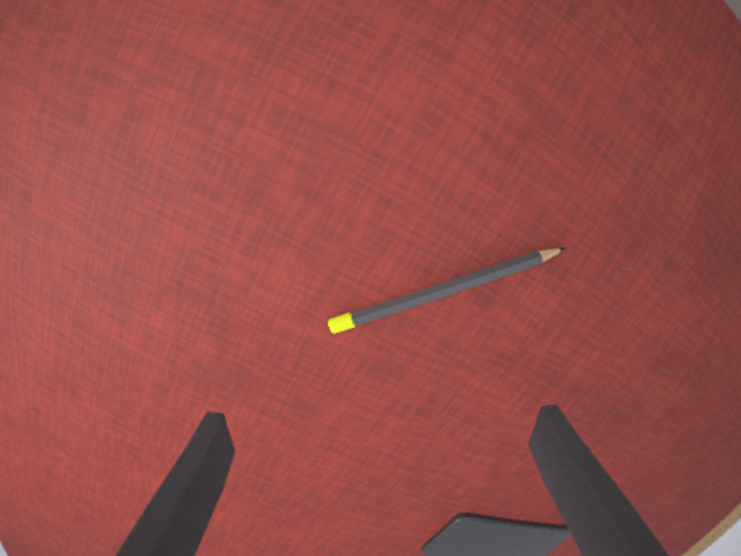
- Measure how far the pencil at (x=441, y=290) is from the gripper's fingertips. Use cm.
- Something like 11.8 cm.
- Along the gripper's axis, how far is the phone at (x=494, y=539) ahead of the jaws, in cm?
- About 10.3 cm.
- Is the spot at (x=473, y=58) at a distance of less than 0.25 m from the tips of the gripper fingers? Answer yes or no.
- Yes
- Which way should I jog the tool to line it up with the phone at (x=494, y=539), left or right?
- Right.
